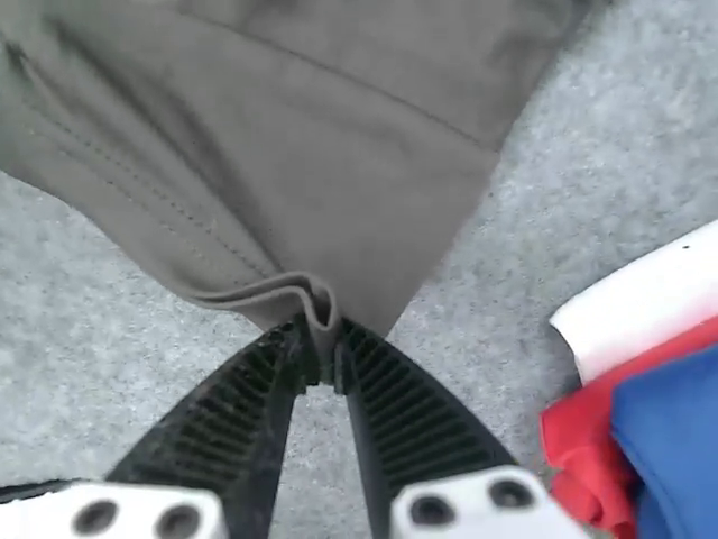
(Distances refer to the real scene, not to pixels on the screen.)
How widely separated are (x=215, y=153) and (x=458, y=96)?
0.076 metres

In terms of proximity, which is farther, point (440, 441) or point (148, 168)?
point (148, 168)

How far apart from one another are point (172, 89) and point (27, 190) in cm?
6.0

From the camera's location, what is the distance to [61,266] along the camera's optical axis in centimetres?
17.6

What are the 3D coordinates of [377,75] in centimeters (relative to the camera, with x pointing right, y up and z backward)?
(0.7, 5.5, -15.0)

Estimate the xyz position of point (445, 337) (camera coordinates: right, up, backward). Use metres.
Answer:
(0.034, -0.027, -0.187)

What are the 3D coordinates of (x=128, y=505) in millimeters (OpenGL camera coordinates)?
(-31, -34, -72)

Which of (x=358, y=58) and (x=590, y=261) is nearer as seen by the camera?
(x=358, y=58)

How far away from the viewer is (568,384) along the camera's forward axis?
0.642ft

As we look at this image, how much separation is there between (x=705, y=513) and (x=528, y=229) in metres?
0.091

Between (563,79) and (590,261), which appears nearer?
(563,79)

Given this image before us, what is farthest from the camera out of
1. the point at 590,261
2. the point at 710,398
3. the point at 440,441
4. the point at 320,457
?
the point at 320,457

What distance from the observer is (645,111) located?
6.08 inches

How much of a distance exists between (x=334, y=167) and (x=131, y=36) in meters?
0.068

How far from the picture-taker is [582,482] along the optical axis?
15.8 cm

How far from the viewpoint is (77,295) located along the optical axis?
0.591 ft

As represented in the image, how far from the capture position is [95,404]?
20.0 cm

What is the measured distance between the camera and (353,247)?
169 millimetres

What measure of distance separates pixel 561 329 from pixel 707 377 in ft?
0.147

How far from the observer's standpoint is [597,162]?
0.161 metres

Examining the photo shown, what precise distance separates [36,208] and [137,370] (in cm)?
6.7

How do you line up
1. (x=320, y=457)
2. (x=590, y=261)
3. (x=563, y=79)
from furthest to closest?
(x=320, y=457) → (x=590, y=261) → (x=563, y=79)

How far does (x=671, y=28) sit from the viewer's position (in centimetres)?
14.5
